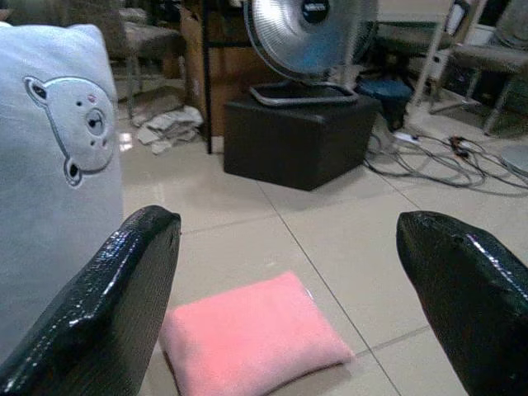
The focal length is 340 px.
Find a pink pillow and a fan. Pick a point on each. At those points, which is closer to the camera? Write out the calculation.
Pink pillow: pixel (252, 333), depth ≈ 66.5 cm
Fan: pixel (309, 33), depth ≈ 110.5 cm
Comparison: 66.5 < 110.5
Answer: pink pillow
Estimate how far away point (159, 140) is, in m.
1.487
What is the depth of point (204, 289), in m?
0.867
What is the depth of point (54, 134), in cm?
24.6
